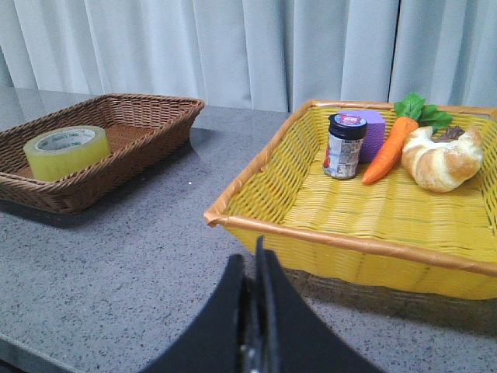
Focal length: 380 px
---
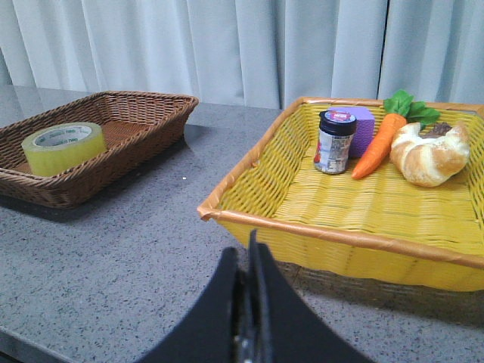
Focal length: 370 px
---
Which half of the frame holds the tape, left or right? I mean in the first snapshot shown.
left

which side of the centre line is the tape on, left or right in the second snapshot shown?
left

